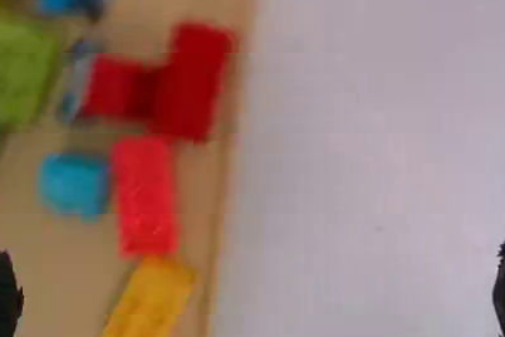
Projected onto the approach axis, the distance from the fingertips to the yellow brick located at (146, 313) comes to 114mm.
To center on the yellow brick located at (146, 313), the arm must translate left.
